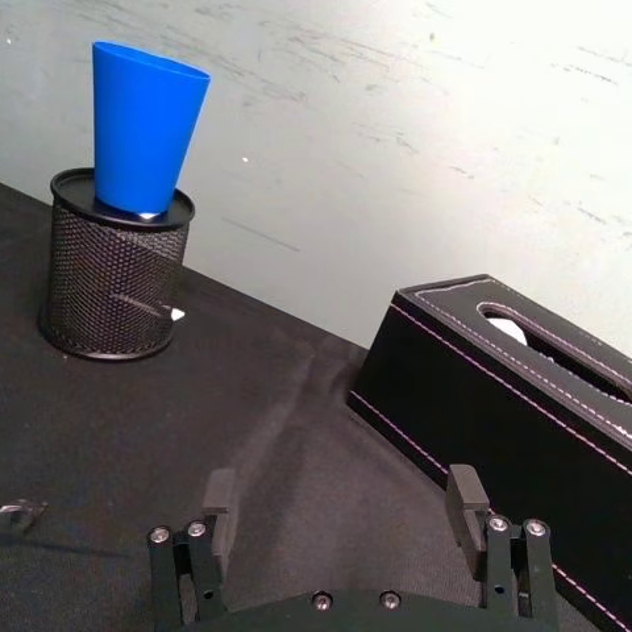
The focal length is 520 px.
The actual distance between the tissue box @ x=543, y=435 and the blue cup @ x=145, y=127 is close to 267mm.
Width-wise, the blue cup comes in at 51mm.
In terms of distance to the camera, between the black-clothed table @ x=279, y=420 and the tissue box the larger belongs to the black-clothed table.
